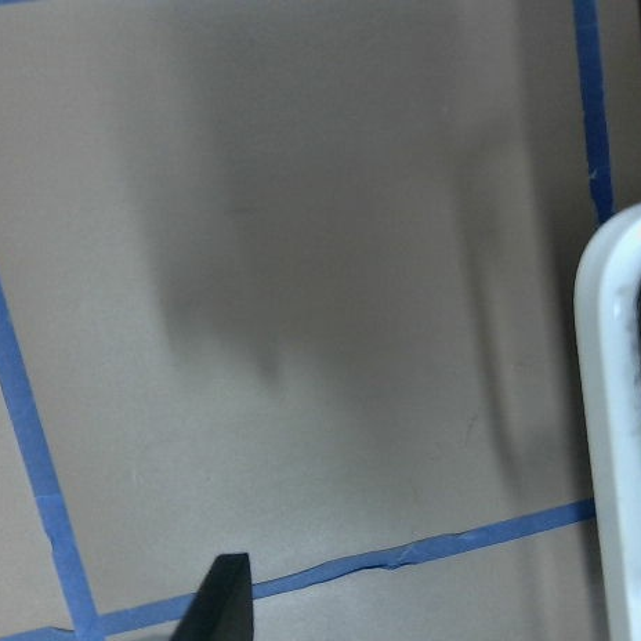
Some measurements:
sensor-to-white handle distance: 14.9 centimetres
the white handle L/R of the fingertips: Right
